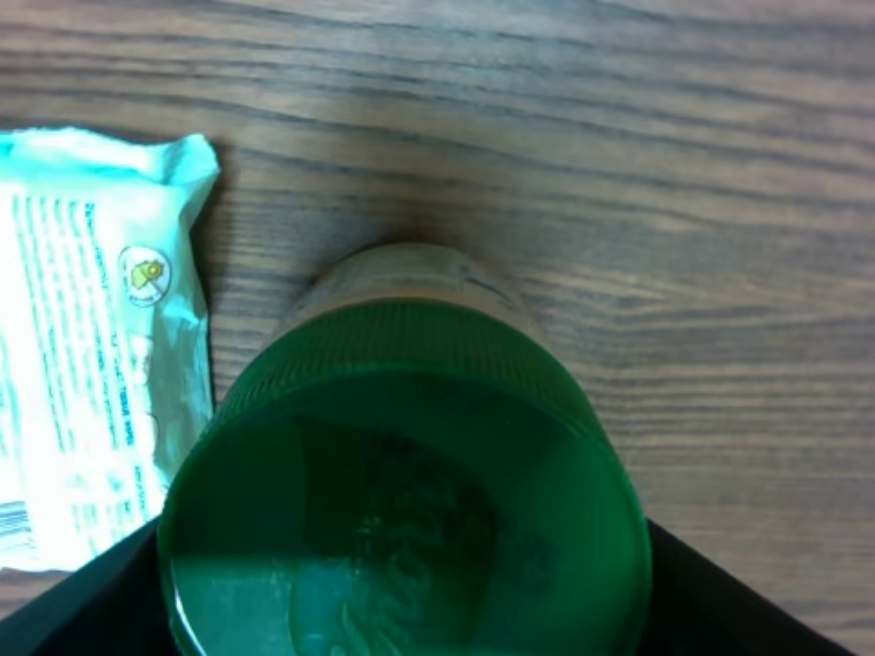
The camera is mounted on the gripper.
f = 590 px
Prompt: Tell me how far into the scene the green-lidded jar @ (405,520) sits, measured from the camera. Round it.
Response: 0.07 m

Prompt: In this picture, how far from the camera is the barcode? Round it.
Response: 0.15 m

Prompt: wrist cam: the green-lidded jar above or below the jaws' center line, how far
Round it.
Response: 0.02 m up

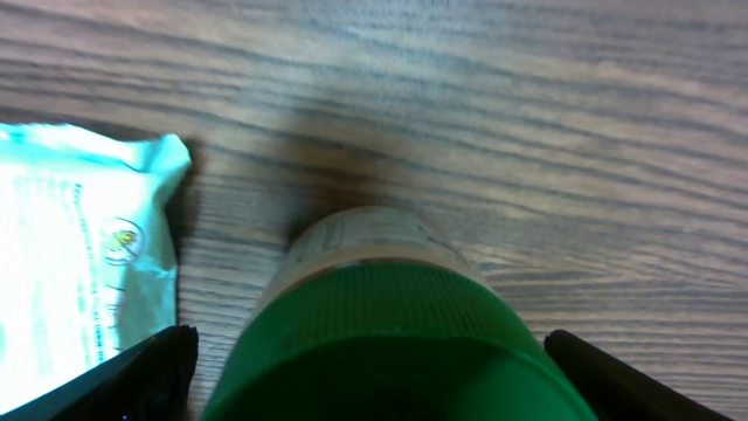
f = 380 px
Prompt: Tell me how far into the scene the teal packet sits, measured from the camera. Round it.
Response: 0.10 m

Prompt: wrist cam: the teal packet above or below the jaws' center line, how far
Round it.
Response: 0.04 m up

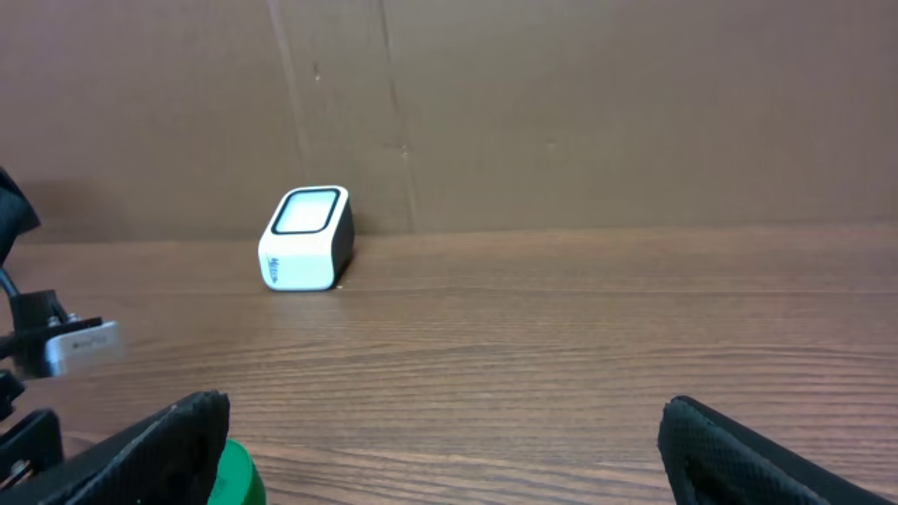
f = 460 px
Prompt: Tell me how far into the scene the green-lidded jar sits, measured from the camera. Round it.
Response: 0.21 m

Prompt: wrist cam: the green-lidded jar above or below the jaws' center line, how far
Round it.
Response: 0.11 m down

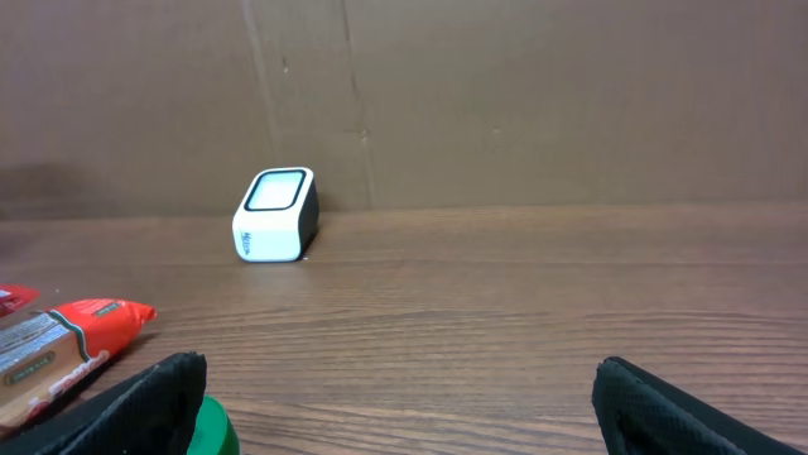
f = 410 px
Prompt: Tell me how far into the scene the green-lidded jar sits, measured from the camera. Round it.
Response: 0.21 m

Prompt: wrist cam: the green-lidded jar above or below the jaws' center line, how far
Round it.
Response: 0.11 m down

